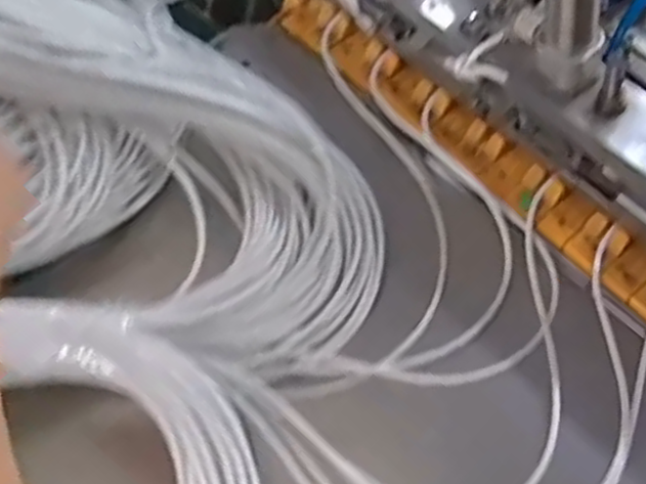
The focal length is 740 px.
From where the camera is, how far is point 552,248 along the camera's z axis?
422 millimetres

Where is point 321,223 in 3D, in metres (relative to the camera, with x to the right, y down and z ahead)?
(0.002, -0.010, 0.450)

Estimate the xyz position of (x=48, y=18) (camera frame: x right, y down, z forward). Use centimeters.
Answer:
(-16.1, -13.5, 53.1)

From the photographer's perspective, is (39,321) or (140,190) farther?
(140,190)

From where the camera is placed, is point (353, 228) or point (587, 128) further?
point (353, 228)

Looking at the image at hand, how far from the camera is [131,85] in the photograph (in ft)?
1.591

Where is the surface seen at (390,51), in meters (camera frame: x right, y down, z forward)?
(0.048, -0.127, 0.517)

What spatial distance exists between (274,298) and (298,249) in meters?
0.033

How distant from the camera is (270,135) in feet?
1.552

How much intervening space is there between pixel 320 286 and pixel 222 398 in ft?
0.266

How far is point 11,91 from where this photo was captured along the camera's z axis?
0.489m

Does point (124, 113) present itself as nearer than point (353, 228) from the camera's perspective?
No

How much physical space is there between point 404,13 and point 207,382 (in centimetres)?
24.1

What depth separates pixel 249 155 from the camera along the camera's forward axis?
480 mm

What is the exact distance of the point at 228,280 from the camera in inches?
17.36

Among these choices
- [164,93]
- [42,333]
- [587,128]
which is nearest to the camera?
[587,128]

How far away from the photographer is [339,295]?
1.401 ft

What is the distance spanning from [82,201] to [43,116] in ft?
0.168

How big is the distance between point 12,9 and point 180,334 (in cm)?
24.0

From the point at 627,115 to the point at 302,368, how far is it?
216 mm

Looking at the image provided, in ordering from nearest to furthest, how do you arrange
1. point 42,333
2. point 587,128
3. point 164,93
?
point 587,128 → point 42,333 → point 164,93

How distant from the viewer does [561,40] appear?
0.356 metres

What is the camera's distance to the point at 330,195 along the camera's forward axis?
1.493 ft
